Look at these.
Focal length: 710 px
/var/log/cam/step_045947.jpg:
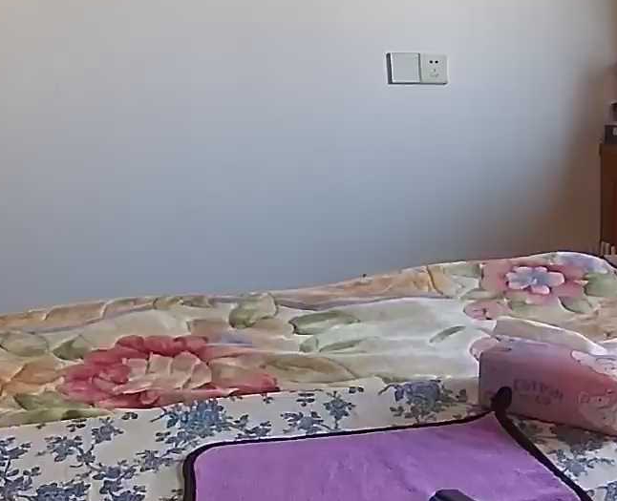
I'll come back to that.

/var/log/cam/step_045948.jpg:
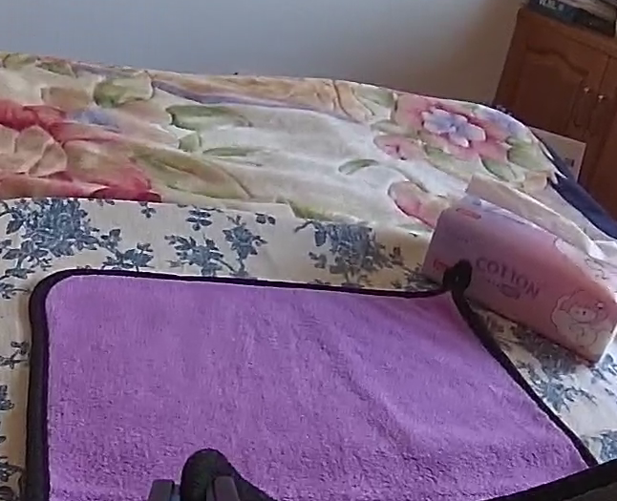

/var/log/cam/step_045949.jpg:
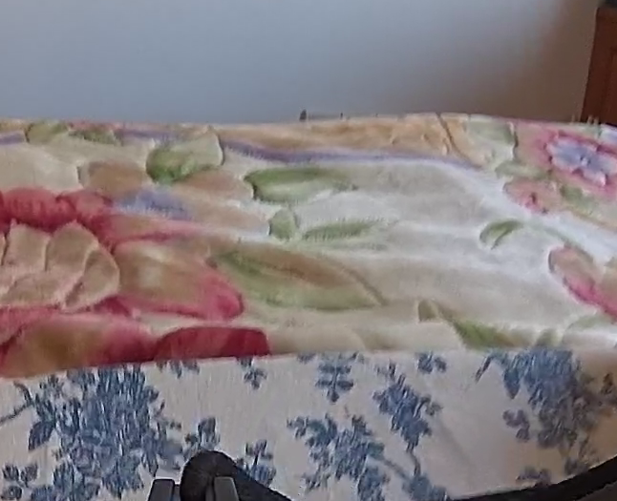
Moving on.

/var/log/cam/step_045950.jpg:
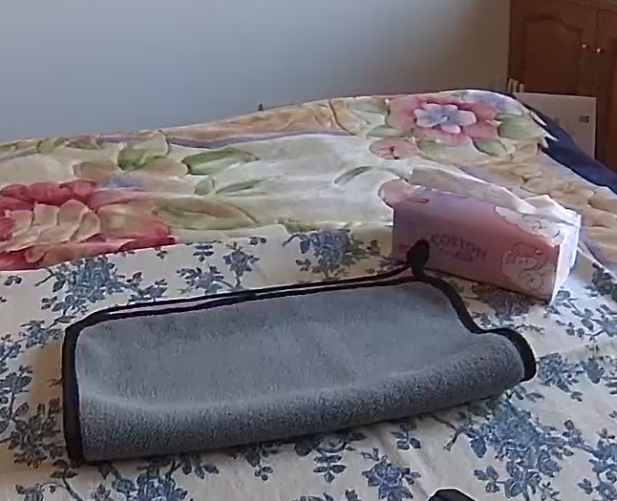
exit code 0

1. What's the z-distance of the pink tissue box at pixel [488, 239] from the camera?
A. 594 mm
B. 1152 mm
A
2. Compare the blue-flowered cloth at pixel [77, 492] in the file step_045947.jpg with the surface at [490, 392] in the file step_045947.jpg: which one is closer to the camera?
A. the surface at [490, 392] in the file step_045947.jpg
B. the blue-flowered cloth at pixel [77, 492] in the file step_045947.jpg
B
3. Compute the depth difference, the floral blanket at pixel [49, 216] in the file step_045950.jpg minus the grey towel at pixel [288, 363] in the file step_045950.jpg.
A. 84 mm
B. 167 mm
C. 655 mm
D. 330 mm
D
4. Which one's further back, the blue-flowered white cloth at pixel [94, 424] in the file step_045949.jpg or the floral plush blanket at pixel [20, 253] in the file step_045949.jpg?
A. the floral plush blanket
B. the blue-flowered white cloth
A
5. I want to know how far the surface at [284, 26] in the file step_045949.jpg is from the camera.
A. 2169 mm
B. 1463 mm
B
